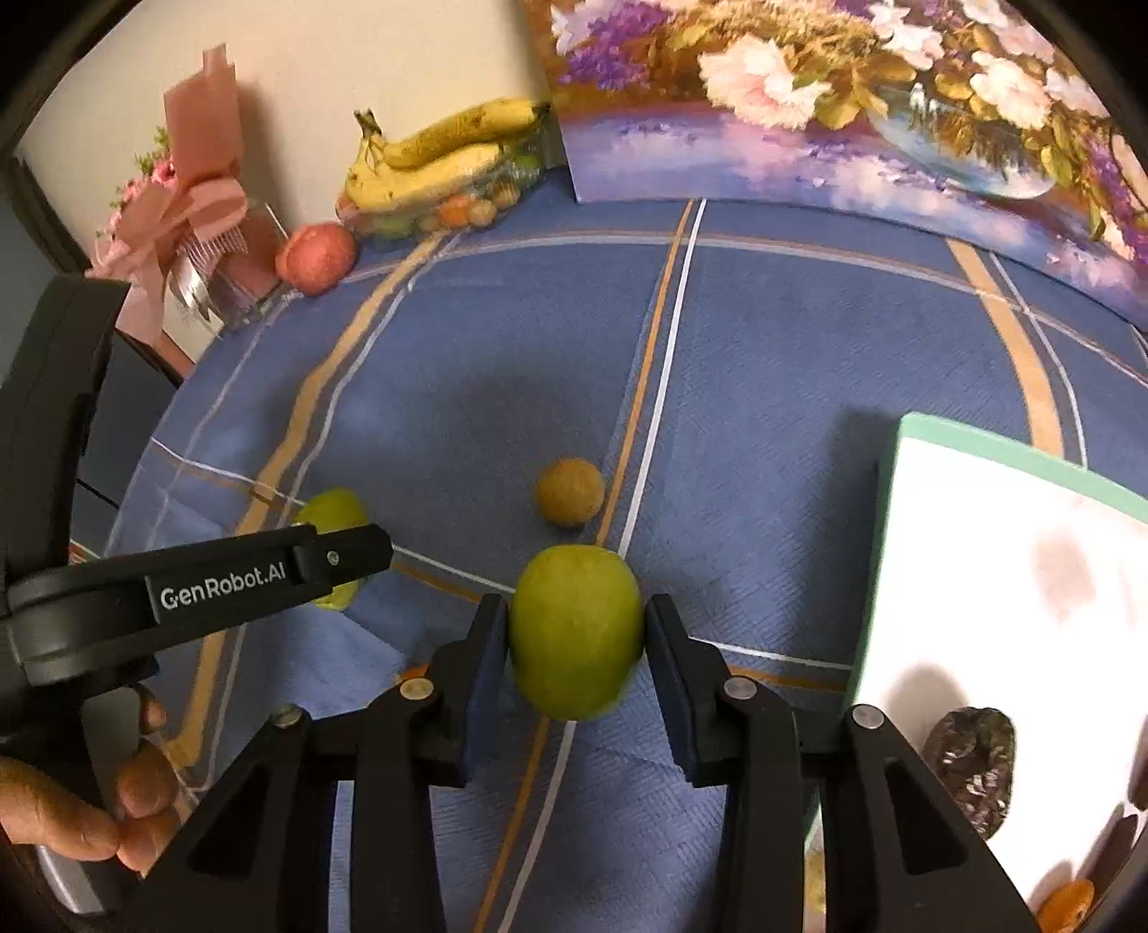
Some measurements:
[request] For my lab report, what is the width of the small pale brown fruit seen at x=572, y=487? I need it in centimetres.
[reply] 2.6 centimeters
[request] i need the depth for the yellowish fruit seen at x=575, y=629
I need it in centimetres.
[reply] 10.7 centimeters
